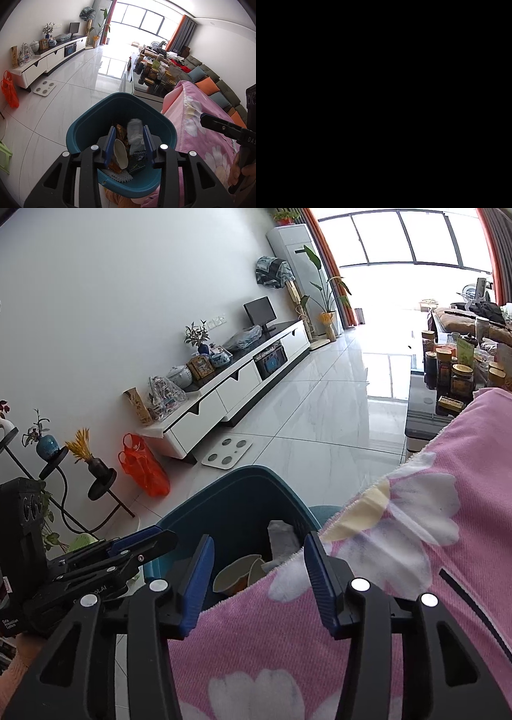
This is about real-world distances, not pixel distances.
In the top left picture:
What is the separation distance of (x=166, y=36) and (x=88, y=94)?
435.1 centimetres

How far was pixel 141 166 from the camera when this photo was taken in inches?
8.12

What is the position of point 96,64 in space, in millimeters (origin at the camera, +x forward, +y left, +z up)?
(1665, 603, 718)

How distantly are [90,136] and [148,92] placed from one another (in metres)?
0.67

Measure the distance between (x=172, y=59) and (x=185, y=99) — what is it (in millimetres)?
2522

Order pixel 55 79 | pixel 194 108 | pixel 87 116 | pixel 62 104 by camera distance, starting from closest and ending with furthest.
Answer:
pixel 87 116
pixel 194 108
pixel 62 104
pixel 55 79

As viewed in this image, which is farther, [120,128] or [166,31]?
[166,31]

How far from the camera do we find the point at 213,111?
0.820 ft

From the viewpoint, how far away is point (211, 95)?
4.084 ft

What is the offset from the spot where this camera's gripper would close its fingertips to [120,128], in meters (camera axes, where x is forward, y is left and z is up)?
(0.111, 0.022, -0.030)

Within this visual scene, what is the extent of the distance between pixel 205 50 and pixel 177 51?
0.98 metres

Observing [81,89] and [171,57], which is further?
[171,57]

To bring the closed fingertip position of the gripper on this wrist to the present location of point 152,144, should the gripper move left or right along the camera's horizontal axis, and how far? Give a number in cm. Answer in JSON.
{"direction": "right", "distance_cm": 1.9}

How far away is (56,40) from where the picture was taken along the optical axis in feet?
3.58

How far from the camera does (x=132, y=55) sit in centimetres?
138.9

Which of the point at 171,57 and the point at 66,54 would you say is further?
the point at 171,57

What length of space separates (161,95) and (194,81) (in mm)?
1368

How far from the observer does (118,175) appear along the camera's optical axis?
18.5 centimetres

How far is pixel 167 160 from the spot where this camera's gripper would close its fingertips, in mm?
81

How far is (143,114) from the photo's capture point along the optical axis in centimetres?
23.0

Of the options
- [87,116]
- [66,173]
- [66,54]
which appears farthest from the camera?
[66,54]

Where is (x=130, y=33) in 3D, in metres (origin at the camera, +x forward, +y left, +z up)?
(3.501, -0.067, 3.026)

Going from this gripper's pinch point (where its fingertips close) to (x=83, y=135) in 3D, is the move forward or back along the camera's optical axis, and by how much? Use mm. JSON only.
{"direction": "forward", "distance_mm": 32}

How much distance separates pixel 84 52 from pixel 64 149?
6.979 feet

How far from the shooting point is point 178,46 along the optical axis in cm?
264.2

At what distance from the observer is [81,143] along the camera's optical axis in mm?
157

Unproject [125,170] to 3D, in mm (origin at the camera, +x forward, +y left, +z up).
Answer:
(210, 9, -173)
